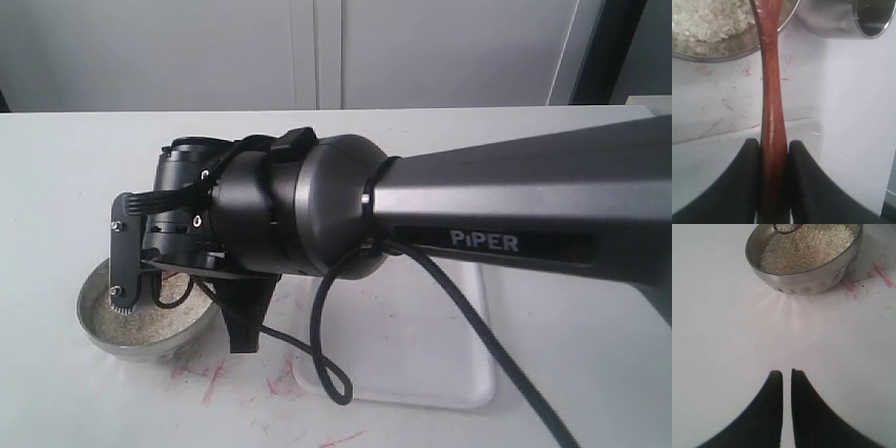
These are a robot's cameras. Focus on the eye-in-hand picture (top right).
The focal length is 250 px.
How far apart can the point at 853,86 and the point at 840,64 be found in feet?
0.176

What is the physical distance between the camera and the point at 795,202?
0.243ft

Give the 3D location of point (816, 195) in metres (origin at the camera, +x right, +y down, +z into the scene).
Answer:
(0.009, 0.024, 0.073)

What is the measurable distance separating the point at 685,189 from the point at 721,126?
0.205ft

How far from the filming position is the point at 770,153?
105 millimetres

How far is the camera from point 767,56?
105 mm

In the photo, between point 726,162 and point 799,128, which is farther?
point 799,128

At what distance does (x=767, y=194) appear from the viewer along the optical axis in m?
0.078

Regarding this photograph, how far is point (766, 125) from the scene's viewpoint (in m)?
0.104

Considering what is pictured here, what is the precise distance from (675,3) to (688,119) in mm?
99

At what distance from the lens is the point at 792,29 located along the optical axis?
0.259 meters

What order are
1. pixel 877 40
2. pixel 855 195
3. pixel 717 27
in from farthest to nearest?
1. pixel 855 195
2. pixel 877 40
3. pixel 717 27

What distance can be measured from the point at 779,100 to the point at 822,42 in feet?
0.694

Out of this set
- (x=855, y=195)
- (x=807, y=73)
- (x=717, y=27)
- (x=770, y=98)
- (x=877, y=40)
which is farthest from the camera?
(x=855, y=195)

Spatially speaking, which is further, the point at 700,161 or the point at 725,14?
the point at 700,161

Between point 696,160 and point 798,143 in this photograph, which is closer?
point 798,143

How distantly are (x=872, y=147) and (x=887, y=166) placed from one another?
0.334 ft

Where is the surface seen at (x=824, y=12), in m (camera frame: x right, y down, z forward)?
(0.035, -0.088, 0.218)

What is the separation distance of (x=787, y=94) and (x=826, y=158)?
0.137 metres

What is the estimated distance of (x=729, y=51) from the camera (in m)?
0.147

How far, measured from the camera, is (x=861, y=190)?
475mm

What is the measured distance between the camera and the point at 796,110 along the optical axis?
0.296 metres

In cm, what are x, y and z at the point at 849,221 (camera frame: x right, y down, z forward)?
(1.5, 2.6, 6.1)
